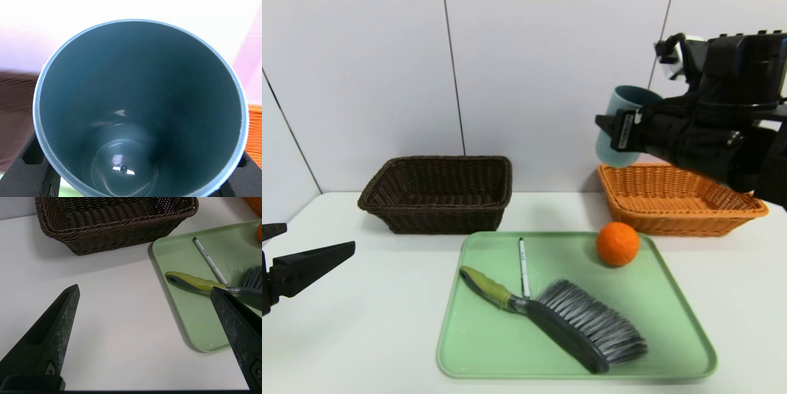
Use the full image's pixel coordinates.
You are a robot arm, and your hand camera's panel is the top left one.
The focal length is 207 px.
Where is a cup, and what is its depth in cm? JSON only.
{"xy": [139, 112], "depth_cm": 14.5}
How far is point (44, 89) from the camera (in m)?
0.077
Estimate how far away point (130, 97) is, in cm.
13.3
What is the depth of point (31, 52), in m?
0.363
